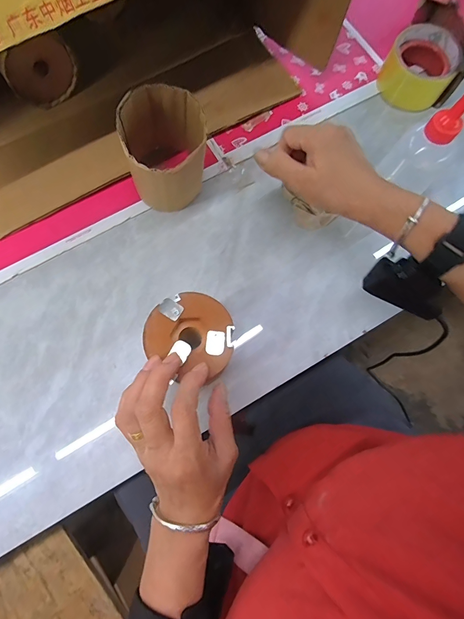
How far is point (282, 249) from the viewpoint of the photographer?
1.357 ft

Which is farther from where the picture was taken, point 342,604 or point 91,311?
point 91,311

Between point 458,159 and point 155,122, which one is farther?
point 458,159

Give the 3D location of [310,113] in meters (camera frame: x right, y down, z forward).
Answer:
(0.106, -0.268, 0.468)

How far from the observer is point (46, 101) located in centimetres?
43.3

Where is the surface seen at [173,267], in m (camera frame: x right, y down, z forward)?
(-0.072, -0.051, 0.400)

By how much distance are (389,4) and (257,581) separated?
3.379 feet

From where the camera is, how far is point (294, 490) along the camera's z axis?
32.4 cm

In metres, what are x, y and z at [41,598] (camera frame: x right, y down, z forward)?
(-0.318, 0.479, 0.513)

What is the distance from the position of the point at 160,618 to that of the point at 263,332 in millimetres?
266

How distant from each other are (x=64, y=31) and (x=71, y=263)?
279mm

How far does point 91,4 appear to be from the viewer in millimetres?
284

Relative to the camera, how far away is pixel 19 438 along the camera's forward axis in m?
0.336

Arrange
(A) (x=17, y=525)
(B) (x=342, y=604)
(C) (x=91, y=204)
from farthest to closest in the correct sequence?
(C) (x=91, y=204) → (A) (x=17, y=525) → (B) (x=342, y=604)

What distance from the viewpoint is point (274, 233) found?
417 millimetres

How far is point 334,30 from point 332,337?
36.6cm

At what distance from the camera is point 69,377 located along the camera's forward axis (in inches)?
14.04

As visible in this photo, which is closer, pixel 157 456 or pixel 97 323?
pixel 157 456

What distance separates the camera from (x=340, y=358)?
48.2 centimetres

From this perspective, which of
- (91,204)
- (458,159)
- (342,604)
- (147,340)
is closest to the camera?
(342,604)

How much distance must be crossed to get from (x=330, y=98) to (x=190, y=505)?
533 mm

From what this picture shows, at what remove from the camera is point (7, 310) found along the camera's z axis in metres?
0.373

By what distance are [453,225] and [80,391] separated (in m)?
0.389
